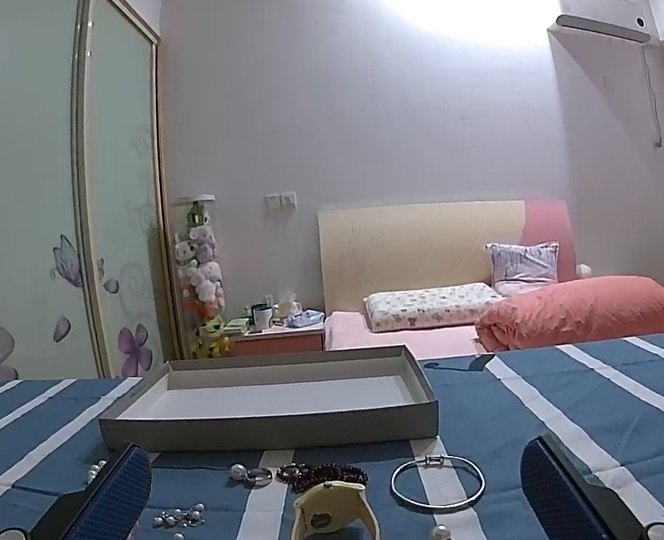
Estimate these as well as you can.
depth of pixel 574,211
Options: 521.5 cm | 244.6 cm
244.6 cm
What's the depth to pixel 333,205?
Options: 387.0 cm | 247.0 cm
247.0 cm
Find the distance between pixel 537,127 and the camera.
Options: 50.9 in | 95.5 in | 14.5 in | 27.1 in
95.5 in
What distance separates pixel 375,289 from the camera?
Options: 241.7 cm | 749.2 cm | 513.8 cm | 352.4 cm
241.7 cm
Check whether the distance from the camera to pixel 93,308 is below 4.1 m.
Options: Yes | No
Yes
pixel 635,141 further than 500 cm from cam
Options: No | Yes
No
